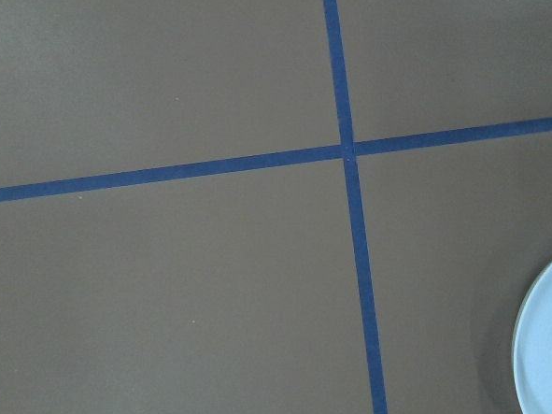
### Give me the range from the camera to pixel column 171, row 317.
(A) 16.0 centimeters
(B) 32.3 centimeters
(B) 32.3 centimeters

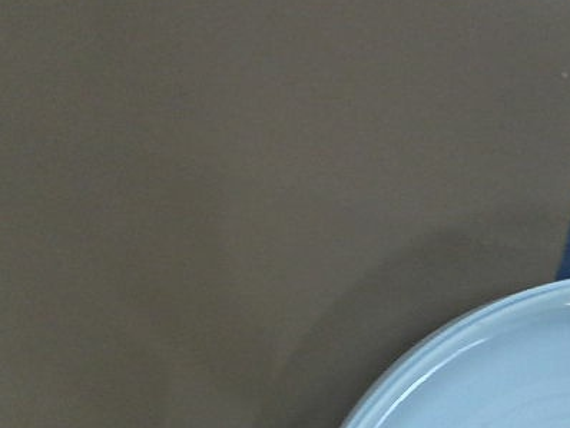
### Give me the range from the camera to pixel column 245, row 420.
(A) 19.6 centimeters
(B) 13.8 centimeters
(A) 19.6 centimeters

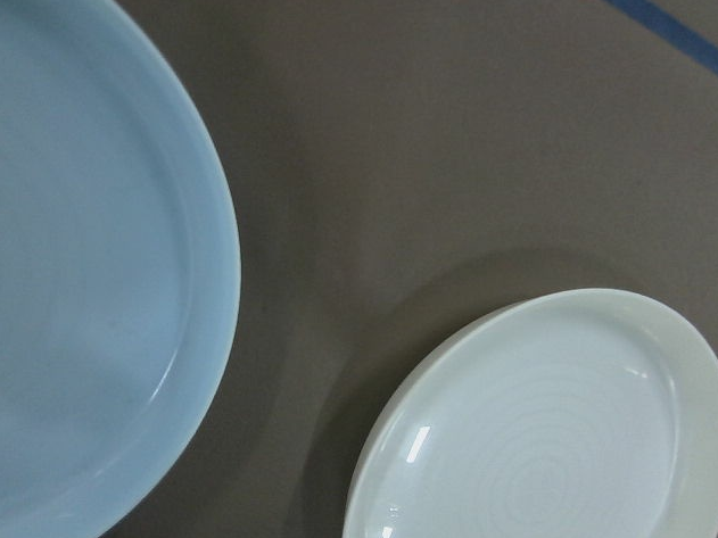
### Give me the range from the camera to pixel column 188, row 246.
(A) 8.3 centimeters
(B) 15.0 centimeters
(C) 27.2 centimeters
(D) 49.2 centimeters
(B) 15.0 centimeters

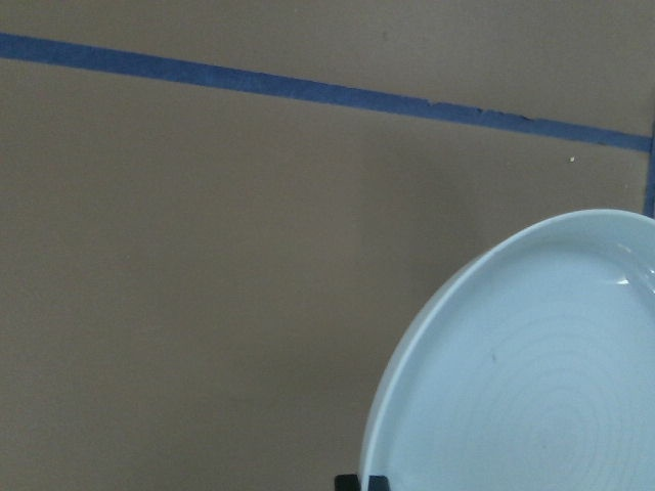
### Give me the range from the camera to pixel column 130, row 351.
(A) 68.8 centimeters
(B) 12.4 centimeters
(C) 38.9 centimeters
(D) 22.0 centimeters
(D) 22.0 centimeters

